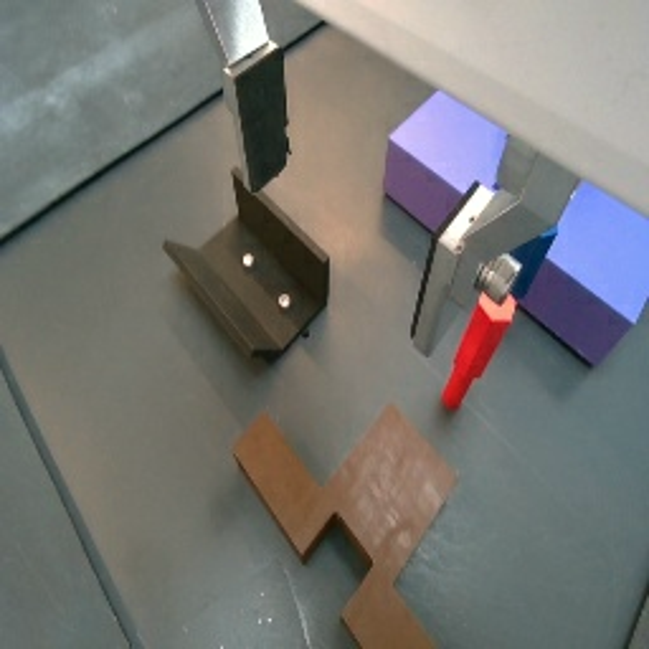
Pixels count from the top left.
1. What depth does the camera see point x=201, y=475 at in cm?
around 29.5 cm
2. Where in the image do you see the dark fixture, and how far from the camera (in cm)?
x=257, y=277, 36.6 cm
